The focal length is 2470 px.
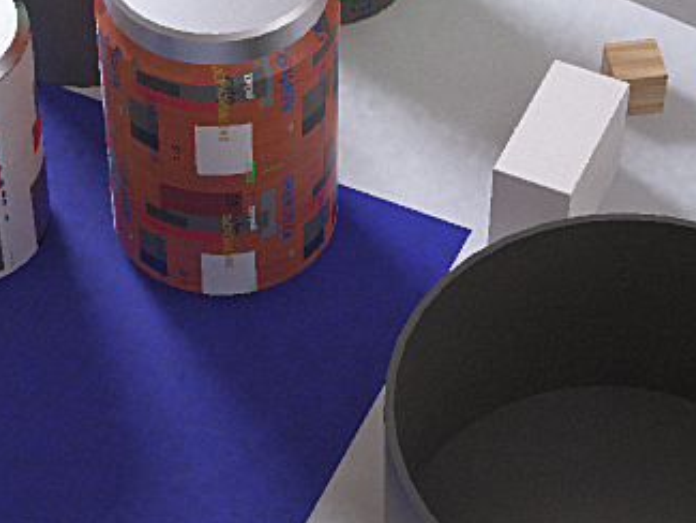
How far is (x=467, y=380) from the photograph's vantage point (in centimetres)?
89.0

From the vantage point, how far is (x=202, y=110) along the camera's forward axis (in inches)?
34.31

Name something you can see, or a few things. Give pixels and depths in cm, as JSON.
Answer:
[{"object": "pot", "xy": [677, 468], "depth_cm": 90.0}]

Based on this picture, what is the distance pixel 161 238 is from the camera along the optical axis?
3.060 ft

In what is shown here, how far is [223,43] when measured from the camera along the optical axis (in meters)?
0.852

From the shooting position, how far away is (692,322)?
35.03 inches
